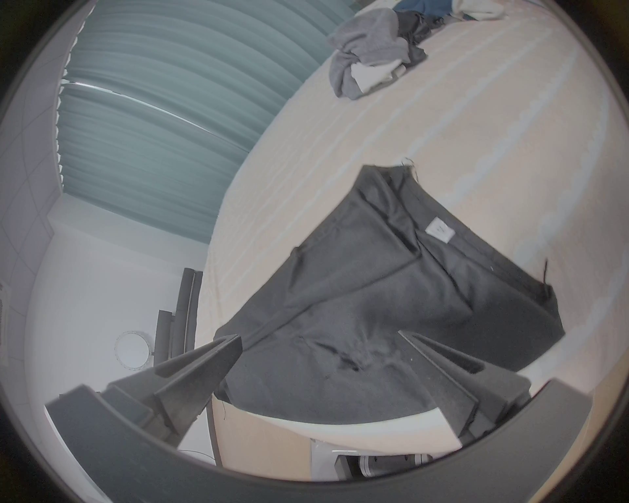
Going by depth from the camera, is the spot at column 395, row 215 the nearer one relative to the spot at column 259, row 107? yes
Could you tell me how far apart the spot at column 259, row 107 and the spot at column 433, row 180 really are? 60.2 inches
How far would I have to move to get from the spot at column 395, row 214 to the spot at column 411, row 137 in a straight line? 4.5 inches
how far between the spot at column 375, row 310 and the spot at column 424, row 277 2.0 inches
